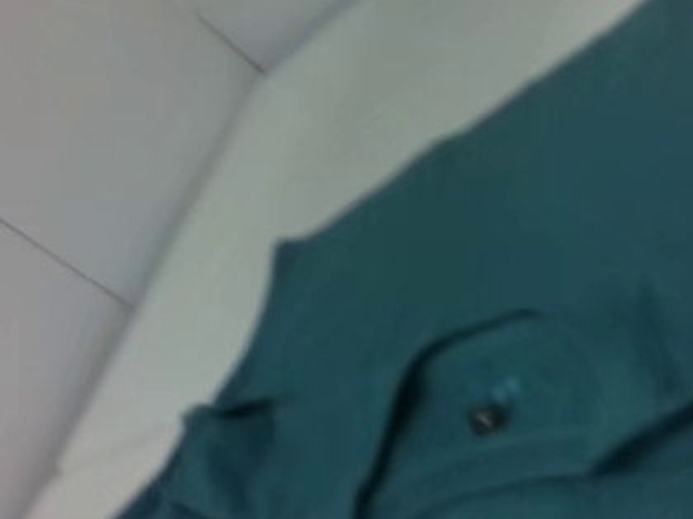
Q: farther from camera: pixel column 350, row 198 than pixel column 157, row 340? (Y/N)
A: N
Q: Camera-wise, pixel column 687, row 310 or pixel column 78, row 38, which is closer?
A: Pixel column 687, row 310
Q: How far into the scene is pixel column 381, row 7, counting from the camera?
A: Roughly 43.1 inches
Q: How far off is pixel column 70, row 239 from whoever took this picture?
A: Roughly 43.3 inches
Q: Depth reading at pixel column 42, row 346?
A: Roughly 40.9 inches
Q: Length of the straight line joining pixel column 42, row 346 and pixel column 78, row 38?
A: Roughly 14.5 inches
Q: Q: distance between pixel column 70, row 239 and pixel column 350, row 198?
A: Roughly 16.6 inches
